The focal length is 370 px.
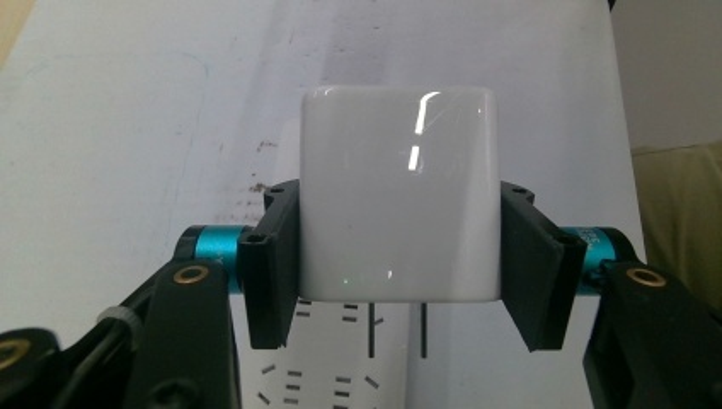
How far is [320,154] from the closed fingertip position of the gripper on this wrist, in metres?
0.043

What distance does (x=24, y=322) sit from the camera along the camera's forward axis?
24.7 centimetres

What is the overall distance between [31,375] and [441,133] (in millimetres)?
79

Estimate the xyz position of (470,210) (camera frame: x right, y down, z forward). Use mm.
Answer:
(23, 1, 77)

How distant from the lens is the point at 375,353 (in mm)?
185

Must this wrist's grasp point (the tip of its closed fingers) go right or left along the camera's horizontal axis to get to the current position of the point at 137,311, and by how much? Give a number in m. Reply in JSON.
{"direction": "left", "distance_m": 0.049}

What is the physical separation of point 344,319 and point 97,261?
0.185 m

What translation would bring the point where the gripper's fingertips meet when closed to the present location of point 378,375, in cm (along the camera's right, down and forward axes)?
(-0.1, 7.7, 6.9)

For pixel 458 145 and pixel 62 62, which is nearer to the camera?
pixel 458 145

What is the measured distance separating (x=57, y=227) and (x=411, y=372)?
26.8cm

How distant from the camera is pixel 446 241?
78mm

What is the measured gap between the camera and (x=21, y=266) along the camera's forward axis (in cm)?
26.0

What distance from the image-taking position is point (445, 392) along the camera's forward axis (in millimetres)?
201

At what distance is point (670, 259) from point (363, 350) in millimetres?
304

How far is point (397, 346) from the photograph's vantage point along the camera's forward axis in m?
0.186

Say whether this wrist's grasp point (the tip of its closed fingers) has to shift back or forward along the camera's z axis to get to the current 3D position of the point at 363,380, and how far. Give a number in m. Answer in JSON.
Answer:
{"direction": "forward", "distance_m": 0.069}

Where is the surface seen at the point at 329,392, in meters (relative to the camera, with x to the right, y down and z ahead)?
(-0.016, 0.093, 0.182)

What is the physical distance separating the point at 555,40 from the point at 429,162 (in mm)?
251

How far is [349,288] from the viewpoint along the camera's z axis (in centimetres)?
8.0

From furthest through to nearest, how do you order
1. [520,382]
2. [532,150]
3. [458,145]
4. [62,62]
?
[62,62] > [532,150] > [520,382] > [458,145]

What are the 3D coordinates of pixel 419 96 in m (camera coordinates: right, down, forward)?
(0.012, -0.023, 0.078)

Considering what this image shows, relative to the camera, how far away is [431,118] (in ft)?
0.253

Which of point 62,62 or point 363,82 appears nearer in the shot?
point 363,82

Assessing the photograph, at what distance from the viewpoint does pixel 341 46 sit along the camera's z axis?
286 millimetres

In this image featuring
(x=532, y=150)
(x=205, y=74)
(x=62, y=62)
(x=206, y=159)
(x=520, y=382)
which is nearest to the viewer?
(x=520, y=382)

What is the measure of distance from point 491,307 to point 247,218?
0.163 metres

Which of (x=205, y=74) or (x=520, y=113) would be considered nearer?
(x=520, y=113)
